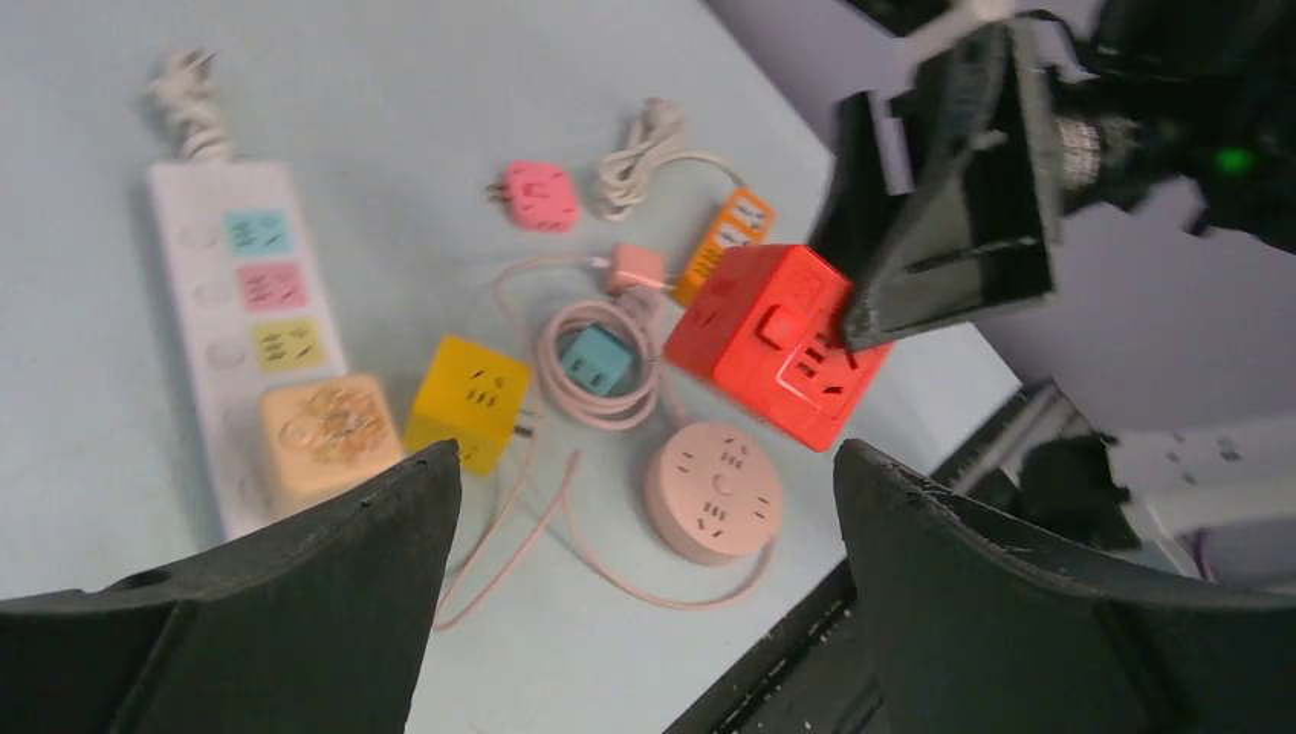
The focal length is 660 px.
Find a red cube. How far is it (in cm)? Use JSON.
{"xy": [754, 343], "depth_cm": 23.3}
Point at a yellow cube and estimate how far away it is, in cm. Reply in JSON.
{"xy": [469, 396], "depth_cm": 38.9}
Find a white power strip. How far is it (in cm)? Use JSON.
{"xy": [259, 328], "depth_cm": 38.3}
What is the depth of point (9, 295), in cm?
36.3
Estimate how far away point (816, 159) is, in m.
0.810
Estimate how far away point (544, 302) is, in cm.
52.1
